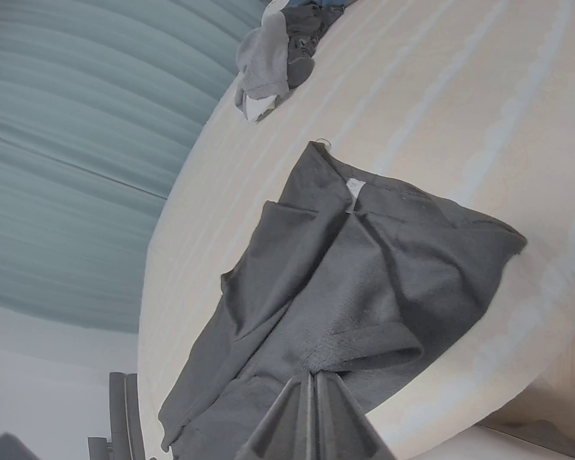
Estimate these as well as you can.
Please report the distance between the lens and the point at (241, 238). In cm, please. Depth: 32.2 centimeters.
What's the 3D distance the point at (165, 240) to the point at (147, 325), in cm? Around 35.2 centimeters, point to point.
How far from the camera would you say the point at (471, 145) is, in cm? About 12.0 centimeters.
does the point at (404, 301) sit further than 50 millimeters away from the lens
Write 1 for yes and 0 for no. 1
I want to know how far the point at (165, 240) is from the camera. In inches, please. Somewhere near 34.6 inches.
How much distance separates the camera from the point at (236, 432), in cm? Somewhere near 17.9 centimeters.
